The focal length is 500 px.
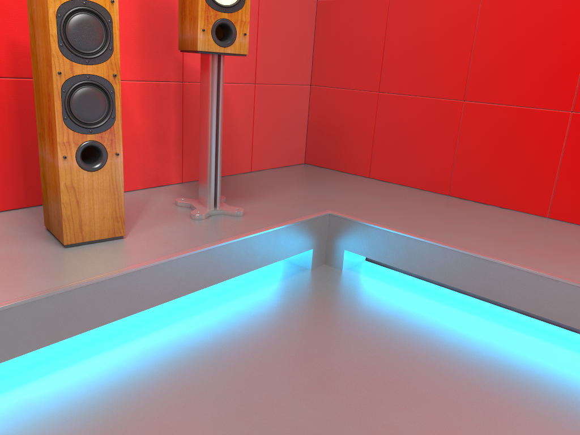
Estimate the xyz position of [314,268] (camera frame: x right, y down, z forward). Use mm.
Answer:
(108, 230, 2257)

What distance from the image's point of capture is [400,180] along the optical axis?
2.88 m

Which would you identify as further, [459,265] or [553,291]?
[459,265]

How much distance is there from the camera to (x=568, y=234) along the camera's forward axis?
216 centimetres

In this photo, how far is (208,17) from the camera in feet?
5.95

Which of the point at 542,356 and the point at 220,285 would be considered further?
the point at 220,285

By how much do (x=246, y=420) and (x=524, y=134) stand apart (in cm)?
190

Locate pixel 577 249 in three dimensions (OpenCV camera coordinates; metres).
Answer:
(1.13, 0.13, 1.98)

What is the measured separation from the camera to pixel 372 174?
2.99m

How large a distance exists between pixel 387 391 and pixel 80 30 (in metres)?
1.37

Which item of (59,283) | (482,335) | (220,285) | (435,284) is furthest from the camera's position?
(435,284)

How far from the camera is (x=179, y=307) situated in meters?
1.82

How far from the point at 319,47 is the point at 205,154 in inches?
54.7

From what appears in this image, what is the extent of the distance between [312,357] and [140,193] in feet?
3.94

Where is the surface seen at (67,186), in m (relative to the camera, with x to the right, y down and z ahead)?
(-0.70, -0.10, 1.58)

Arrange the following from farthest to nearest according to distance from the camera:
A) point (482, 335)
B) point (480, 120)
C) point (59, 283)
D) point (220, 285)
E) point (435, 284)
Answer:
point (480, 120) → point (435, 284) → point (220, 285) → point (482, 335) → point (59, 283)

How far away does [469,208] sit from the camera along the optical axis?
249 cm

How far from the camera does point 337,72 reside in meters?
3.02

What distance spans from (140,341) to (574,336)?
152cm

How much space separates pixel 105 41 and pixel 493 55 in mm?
1804

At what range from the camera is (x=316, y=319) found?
5.93 feet

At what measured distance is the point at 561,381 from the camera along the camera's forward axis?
5.04 feet

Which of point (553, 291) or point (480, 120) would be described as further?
point (480, 120)
